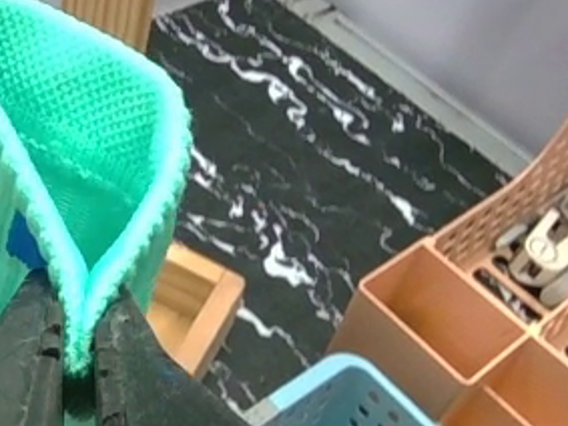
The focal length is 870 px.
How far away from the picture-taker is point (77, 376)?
0.369 feet

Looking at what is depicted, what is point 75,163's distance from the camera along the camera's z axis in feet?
0.522

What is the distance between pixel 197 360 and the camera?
20.55 inches

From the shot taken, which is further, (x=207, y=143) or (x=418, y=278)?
(x=207, y=143)

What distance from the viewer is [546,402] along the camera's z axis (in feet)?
1.846

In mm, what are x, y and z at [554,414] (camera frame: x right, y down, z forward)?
(156, 120, 563)

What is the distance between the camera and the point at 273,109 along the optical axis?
0.776 m

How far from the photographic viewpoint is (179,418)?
8.6 cm

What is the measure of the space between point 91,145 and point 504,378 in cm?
46.3

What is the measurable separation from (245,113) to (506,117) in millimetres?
257

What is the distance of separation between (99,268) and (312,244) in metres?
0.557

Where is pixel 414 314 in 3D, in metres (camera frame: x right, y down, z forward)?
(0.083, 0.067, 0.610)

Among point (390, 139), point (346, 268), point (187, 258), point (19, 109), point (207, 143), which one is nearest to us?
point (19, 109)

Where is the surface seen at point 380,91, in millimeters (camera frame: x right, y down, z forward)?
(83, -111, 827)

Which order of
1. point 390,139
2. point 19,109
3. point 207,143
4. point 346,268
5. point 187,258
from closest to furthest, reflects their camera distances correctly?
point 19,109 → point 187,258 → point 346,268 → point 207,143 → point 390,139

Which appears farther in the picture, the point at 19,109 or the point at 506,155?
the point at 506,155

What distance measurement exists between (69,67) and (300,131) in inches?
24.14

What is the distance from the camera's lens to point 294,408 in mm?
492

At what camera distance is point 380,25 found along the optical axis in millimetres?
925

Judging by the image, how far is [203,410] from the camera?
3.49 inches

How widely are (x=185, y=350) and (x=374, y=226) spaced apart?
0.234 meters

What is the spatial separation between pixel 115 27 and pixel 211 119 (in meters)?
0.316

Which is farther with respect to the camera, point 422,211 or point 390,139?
point 390,139
